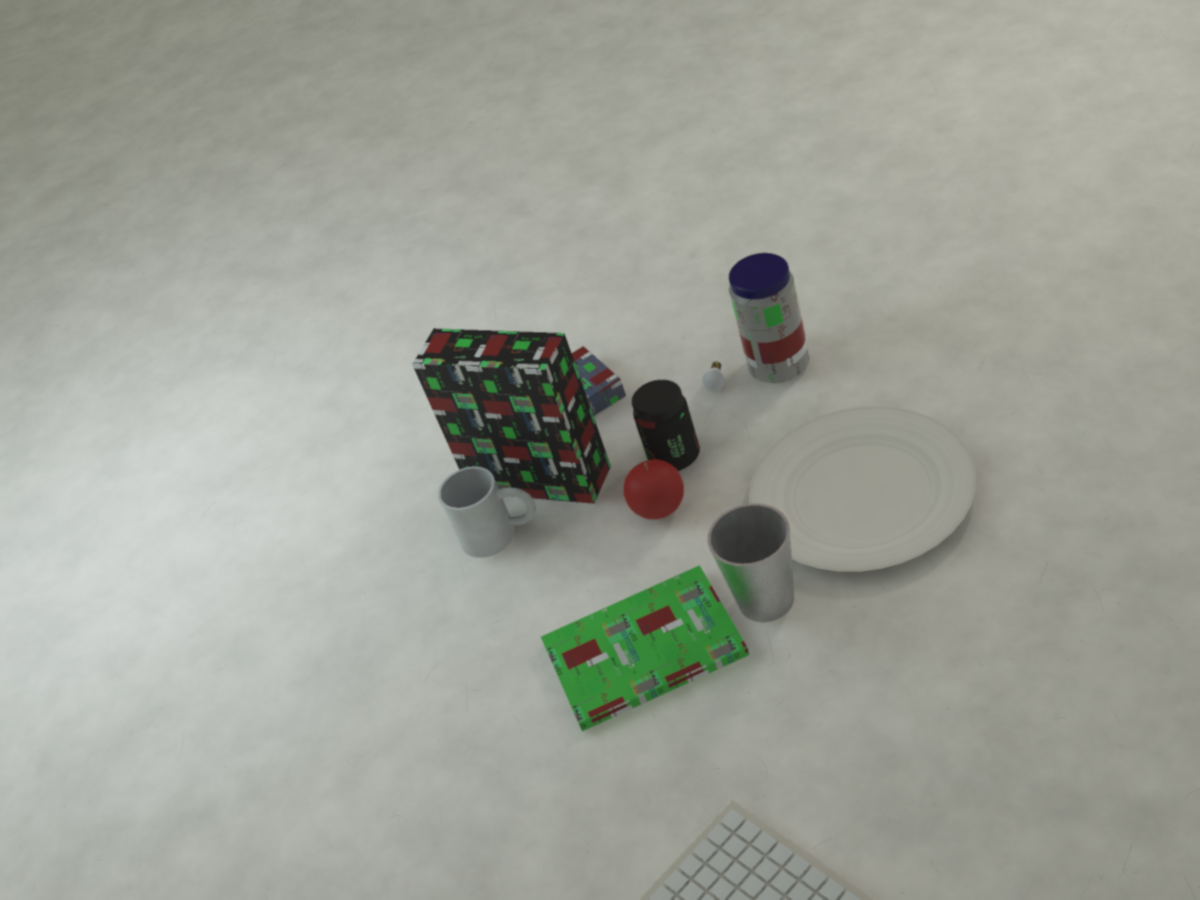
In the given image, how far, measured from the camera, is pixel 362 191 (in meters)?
2.31

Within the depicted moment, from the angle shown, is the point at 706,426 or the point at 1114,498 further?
the point at 706,426

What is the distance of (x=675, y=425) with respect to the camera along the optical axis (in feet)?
5.40

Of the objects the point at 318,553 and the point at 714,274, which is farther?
the point at 714,274

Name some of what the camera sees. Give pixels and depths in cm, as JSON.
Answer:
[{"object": "mug", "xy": [485, 517], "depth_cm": 163.9}, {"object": "cup", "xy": [751, 543], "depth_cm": 151.9}]

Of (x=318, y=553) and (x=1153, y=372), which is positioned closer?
(x=1153, y=372)

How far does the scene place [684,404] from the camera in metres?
1.66

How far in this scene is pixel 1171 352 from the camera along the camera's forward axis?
1637 millimetres

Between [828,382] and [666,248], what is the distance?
1.222 feet

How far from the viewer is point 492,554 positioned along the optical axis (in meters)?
1.68

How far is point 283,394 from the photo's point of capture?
198.7 centimetres

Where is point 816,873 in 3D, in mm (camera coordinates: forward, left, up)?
(1282, -186, -364)

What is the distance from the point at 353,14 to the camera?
9.071 ft

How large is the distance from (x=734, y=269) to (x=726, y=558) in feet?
1.21

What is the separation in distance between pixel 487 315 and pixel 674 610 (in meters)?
0.62

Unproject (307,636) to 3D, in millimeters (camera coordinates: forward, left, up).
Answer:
(1659, 325, -207)

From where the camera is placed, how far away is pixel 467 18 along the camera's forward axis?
8.651 feet

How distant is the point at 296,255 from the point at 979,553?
1170 mm
